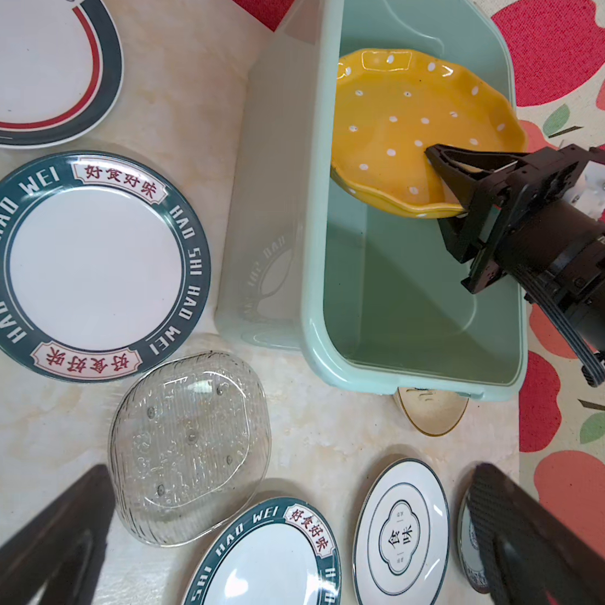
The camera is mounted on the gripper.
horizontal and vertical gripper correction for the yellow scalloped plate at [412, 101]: right by 12.0 centimeters; up by 6.6 centimeters
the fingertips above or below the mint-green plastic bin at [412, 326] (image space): below
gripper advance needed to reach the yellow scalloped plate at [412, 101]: 32.3 centimeters
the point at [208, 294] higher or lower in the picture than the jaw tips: higher
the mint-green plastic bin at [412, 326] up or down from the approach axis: down
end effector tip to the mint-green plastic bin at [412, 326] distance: 35.9 centimeters
